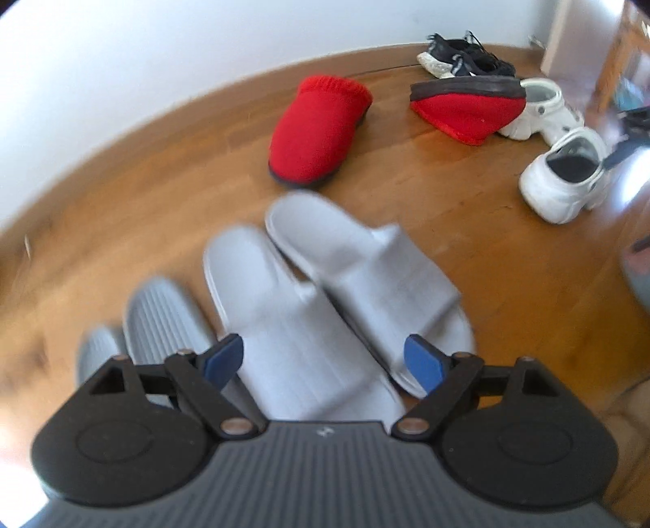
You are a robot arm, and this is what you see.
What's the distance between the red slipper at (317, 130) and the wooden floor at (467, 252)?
23.0 cm
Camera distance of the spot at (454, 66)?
44.5 cm
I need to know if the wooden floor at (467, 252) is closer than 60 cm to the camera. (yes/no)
yes
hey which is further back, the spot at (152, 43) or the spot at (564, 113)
the spot at (564, 113)
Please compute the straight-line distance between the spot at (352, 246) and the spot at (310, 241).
4.4 cm
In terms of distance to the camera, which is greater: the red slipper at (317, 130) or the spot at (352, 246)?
the red slipper at (317, 130)
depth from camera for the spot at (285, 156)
35.1 cm
